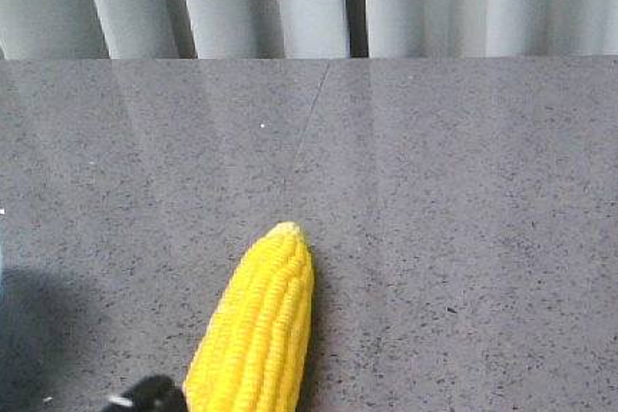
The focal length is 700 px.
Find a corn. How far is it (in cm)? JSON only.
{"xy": [241, 388], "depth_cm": 29.8}
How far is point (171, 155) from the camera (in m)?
0.55
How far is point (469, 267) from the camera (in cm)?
42.6
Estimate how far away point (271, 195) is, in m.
0.50
